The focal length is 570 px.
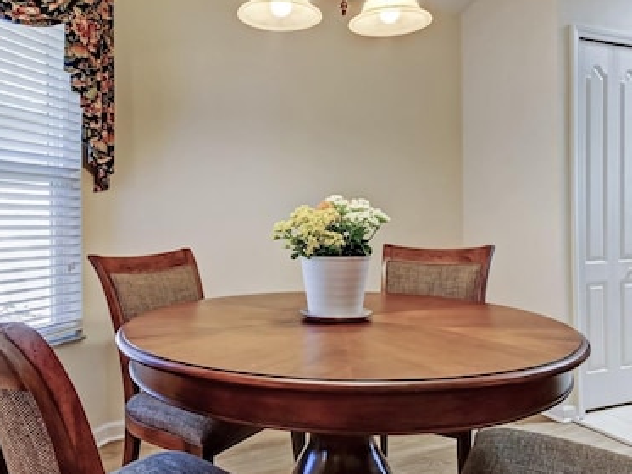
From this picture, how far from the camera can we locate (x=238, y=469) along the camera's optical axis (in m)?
2.44

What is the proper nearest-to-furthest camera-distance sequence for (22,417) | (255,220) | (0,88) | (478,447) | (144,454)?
(22,417) < (478,447) < (0,88) < (144,454) < (255,220)

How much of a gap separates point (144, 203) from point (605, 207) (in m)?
2.43

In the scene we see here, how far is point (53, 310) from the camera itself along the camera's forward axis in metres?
2.49

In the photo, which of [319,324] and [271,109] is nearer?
[319,324]

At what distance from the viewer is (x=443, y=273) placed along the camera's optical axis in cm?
231

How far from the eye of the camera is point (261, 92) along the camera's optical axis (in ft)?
10.1

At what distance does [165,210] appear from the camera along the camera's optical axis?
2842mm

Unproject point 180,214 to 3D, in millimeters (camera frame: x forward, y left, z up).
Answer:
(2883, 705, 121)

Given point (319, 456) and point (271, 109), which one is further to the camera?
point (271, 109)

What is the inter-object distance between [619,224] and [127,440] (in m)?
2.71

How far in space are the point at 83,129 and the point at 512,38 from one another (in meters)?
2.41

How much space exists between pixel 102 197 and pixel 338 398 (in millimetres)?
2026

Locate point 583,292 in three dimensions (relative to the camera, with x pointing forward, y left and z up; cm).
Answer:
(309, -140, -28)

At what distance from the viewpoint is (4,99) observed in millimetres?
2178

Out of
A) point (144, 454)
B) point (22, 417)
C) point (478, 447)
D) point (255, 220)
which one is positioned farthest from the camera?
point (255, 220)

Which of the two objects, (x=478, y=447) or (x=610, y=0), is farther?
(x=610, y=0)

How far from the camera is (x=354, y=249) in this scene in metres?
1.53

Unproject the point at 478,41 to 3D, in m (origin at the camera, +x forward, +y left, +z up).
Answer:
(3.55, -1.01, 1.22)

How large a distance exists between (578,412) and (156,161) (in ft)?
8.33

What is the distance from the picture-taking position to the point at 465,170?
3.71 meters

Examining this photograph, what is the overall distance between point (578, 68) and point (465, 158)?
0.88 meters

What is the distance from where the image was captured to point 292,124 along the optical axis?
316cm
